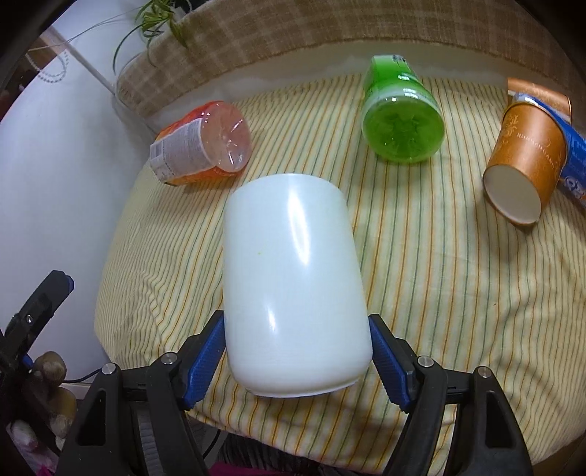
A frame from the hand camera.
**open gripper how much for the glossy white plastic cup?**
~6.2 cm.

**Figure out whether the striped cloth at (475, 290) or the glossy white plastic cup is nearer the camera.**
The glossy white plastic cup.

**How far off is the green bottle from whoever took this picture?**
~11.9 cm.

